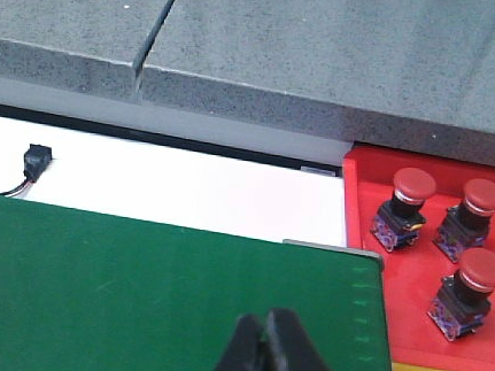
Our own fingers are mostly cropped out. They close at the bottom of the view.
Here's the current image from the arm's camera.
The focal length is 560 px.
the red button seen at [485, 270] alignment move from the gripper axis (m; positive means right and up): [0.164, -0.127]
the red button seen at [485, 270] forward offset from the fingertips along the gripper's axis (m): 0.286
